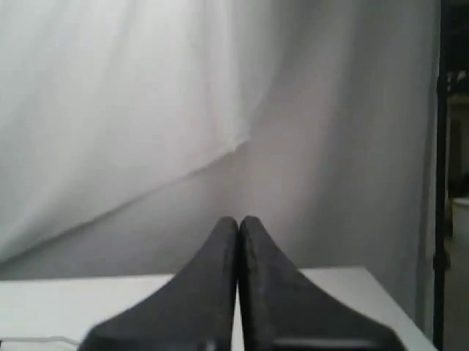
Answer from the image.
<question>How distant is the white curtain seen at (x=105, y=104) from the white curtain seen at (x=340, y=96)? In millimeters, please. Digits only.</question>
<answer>597</answer>
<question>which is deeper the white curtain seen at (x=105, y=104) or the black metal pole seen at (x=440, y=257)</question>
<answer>black metal pole</answer>
